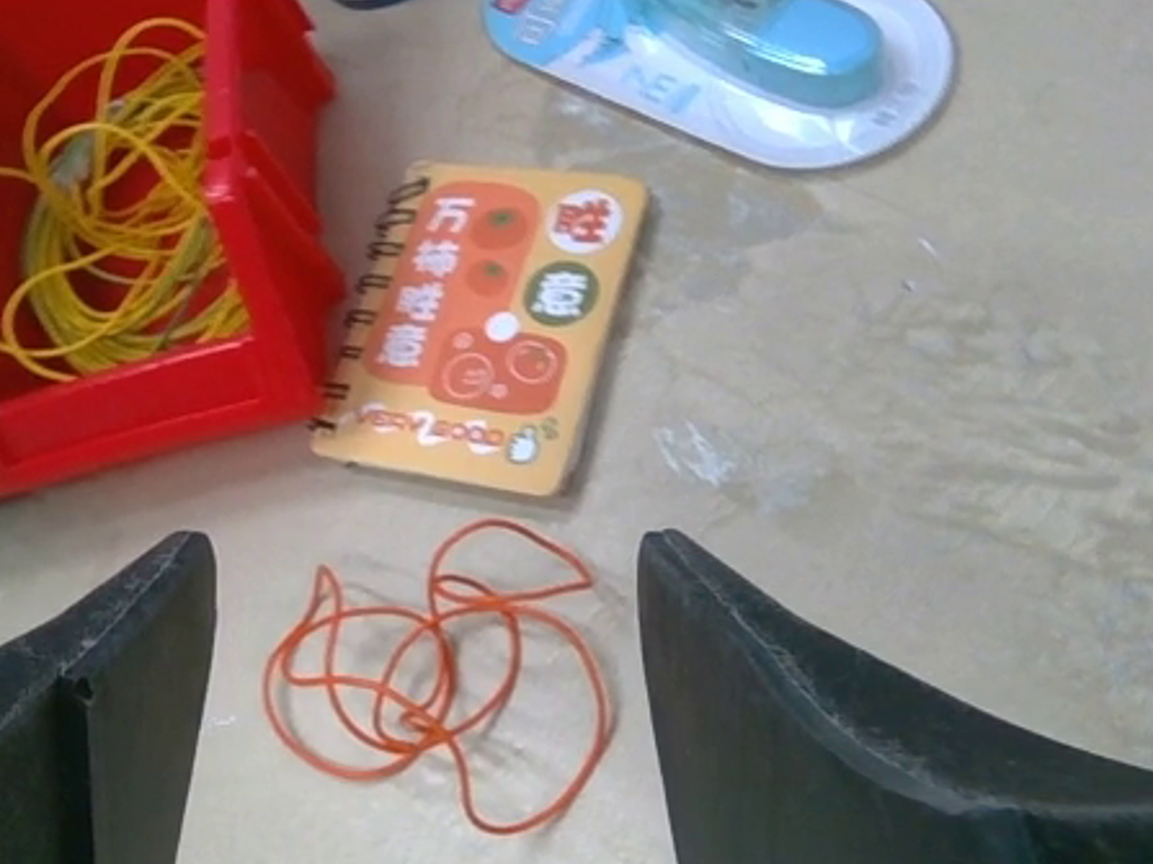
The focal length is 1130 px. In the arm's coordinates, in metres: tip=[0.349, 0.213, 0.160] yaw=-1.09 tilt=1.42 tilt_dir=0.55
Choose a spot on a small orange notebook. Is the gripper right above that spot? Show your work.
Small orange notebook: at (486, 292)
Where the gripper would land: (668, 782)
Gap right in the picture ≈ -0.037 m
Gap up in the picture ≈ 0.143 m
Picture right, in the arm's axes = (cos(yaw), sin(yaw)) = (cos(-1.09), sin(-1.09)) = (0.462, -0.887)
Picture up, in the arm's axes = (-sin(yaw), cos(yaw)) = (0.887, 0.462)
Move = gap right · picture right + gap up · picture up = -0.037 · (0.462, -0.887) + 0.143 · (0.887, 0.462) = (0.110, 0.099) m
New position = tip + move = (0.349, 0.213) + (0.110, 0.099) = (0.459, 0.312) m
Length of the move = √(0.110² + 0.099²) = 0.148 m
Lined up (within 0.02 m)? 0.148 ≥ 0.02, so no
